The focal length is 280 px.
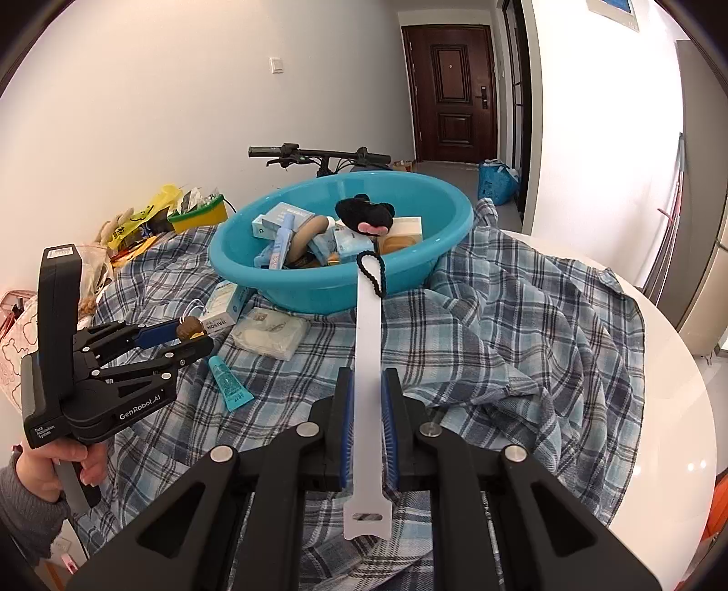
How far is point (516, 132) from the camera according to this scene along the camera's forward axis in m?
2.18

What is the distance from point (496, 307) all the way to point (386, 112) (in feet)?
9.74

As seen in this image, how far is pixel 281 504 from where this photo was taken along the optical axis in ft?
0.15

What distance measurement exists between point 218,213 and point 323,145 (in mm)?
1278

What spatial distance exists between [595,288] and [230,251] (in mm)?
524

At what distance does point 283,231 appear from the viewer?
1.128 feet

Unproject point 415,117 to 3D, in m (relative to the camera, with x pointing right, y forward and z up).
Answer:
(0.760, 3.328, 2.694)

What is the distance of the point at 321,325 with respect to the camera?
321 millimetres

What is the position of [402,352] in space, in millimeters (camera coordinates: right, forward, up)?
(39, 267, -47)

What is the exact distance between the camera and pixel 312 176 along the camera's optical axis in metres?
1.53

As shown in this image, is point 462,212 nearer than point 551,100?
Yes

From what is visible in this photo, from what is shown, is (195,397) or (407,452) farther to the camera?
(195,397)

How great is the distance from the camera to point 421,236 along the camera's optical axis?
341mm

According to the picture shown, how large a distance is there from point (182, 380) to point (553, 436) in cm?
36.2

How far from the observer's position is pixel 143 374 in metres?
0.14

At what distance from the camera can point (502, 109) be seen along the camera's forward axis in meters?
2.53
